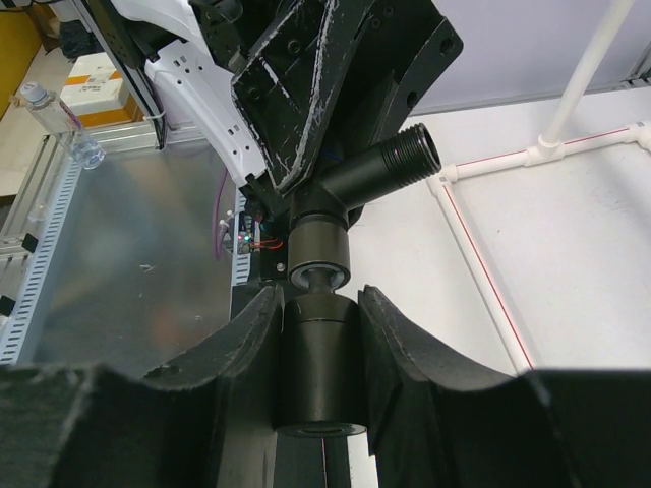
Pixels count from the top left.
[request] How far is it from the spot at (154, 133) over to the stubby faucet at (318, 376), in centimeters? Tell me briefly.
[reply] ~84.9 centimeters
[request] What's the camera's distance to the stubby faucet at (318, 376), in centimeters? Answer in a sentence.
[reply] I'd estimate 10.5 centimeters.
[request] distance between the spot at (25, 59) and the spot at (226, 200), in centimeters? Answer in a sentence.
[reply] I'd say 251.2 centimeters.
[request] Camera distance of the spot at (39, 59), in centimeters? Tell me briefly.
[reply] Looks like 241.5 centimeters.
